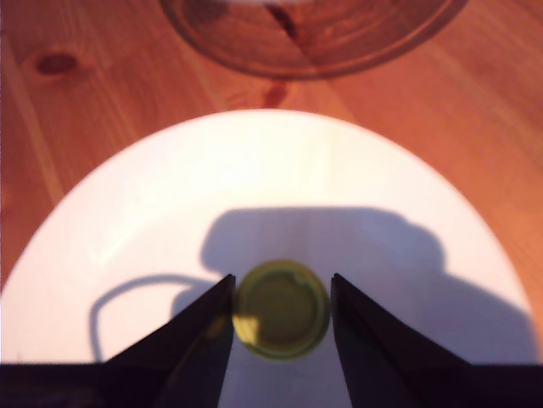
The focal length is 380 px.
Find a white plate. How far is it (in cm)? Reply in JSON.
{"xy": [223, 193], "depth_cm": 17.1}
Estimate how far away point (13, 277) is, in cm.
16.0
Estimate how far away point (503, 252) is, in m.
0.153
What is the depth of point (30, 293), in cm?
15.9
